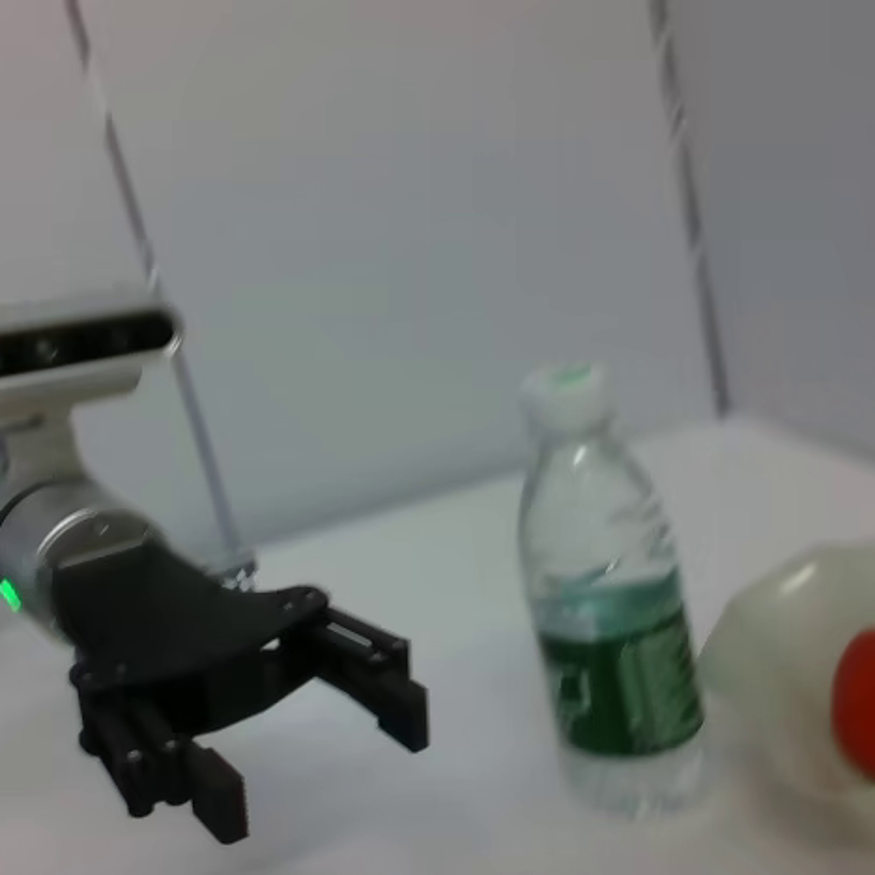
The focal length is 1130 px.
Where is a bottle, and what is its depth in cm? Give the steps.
Position in the image: (595, 533)
Edges: (563, 370), (646, 816)
Apparent size = sqrt((646 - 563)**2 + (816 - 370)**2) = 454 px
Physical size ~ 17.7 cm
Depth = focal length * physical size / apparent size = 1130 * 17.7 / 454 = 44.1 cm
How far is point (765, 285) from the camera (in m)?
0.799
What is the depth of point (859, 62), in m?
0.645
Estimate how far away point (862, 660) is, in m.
0.427
